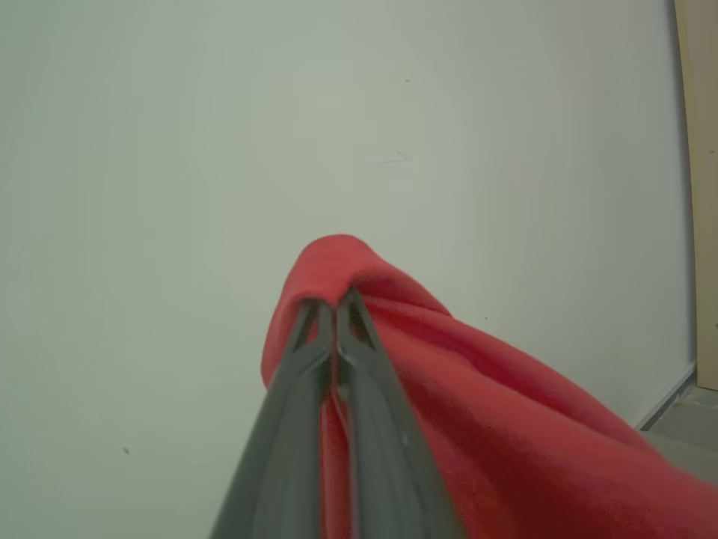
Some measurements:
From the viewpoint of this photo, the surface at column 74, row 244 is 34.7 centimeters away.
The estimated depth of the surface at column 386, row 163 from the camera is 55.7 centimeters.
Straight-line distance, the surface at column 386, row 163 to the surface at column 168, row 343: 39.4 centimeters.
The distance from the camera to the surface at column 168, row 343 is 39.7 centimeters.
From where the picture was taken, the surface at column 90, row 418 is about 34.8 centimeters away.
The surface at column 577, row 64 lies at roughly 79.1 centimeters from the camera.
